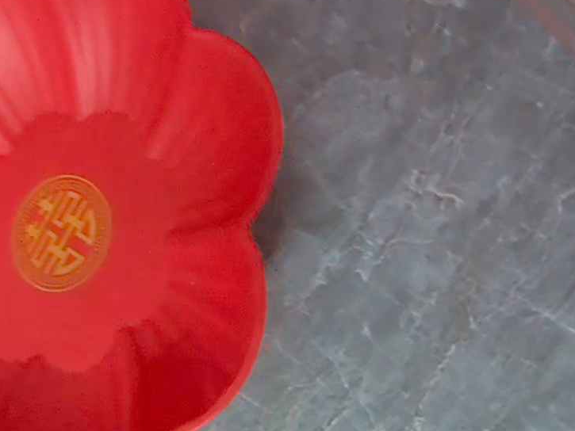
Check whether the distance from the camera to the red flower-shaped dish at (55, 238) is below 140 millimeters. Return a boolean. False
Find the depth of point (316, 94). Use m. 0.267 meters
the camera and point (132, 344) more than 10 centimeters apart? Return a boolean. True
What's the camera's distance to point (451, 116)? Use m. 0.255 meters
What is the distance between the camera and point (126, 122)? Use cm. 27.9 centimeters
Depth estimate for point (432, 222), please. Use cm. 24.6 centimeters
